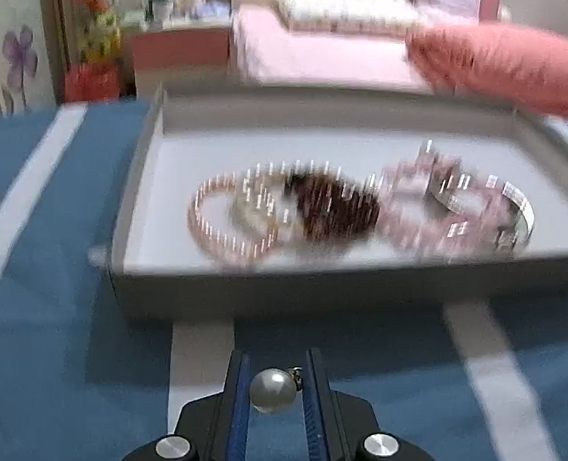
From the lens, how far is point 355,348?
182 mm

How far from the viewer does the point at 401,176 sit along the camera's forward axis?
0.278 meters

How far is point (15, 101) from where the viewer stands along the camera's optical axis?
139.9 cm

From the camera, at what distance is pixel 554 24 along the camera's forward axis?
7.148ft

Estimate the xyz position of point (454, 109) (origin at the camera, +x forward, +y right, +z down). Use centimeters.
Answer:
(35.3, 15.0, -10.8)

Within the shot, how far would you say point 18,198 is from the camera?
25.4cm

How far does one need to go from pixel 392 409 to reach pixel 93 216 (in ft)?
0.638

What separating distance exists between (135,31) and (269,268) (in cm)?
186.9

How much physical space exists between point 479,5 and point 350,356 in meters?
2.421

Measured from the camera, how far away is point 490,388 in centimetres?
16.7

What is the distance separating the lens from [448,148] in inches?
13.16

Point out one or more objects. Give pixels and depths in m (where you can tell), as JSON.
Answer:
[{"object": "dark red bead bracelet", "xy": [337, 205]}, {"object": "grey tray", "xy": [349, 290], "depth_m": 0.183}, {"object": "white pearl earring", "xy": [273, 390], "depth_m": 0.112}]

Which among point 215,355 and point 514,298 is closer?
point 215,355

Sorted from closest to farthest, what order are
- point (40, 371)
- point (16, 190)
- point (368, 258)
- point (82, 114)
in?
point (40, 371) → point (368, 258) → point (16, 190) → point (82, 114)

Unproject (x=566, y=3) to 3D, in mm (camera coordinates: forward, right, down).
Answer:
(2089, 1835, -1507)

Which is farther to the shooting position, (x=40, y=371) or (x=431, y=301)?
(x=431, y=301)

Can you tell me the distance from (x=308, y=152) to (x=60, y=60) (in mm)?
2082

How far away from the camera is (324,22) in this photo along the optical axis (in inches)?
64.42
